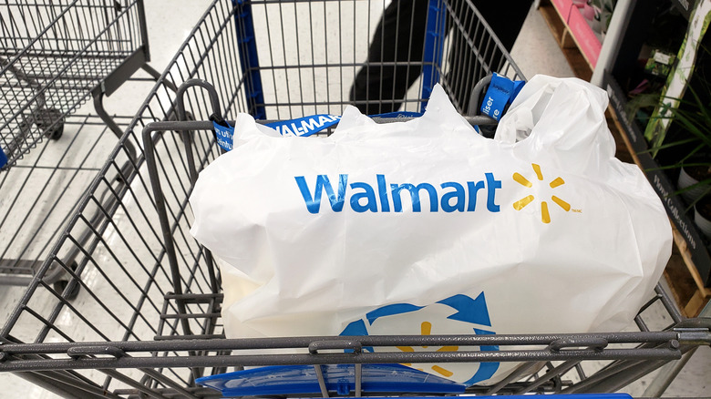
**At what distance from the camera does the white plastic shopping bag at (435, 226) appear?
1. 0.631 m 2. 1.291 m**
1

**Let me know the depth of pixel (302, 220).
1. 0.620 m 2. 0.400 m**
1

**What is the distance between the camera and pixel (487, 235)?
1. 0.378 m 2. 0.633 m**
2

**I need to know: is pixel (376, 176) over 1.5 m from the camera?
1. No 2. Yes**
1

